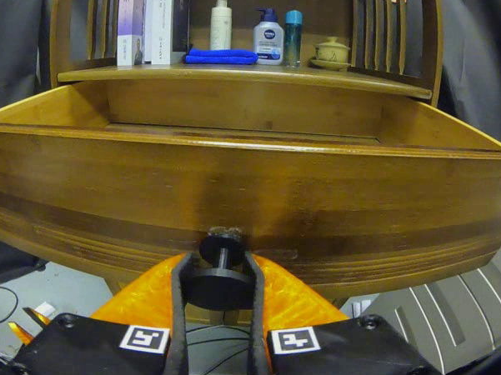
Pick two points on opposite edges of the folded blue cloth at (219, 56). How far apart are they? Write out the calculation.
Real size ≈ 13.8 cm
Endpoints: (183, 56), (258, 58)
Size in pixels = √((258 − 183)² + (58 − 56)²) = 75 px
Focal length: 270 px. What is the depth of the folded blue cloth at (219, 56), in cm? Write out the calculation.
Distance = focal length × real size / size in pixels = 270 × 13.8 / 75 = 49.7 cm
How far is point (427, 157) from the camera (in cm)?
12.6
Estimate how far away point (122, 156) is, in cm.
13.9
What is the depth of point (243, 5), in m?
0.581
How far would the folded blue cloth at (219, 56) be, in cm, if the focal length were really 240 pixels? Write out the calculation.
Distance = focal length × real size / size in pixels = 240 × 13.8 / 75 = 44.2 cm
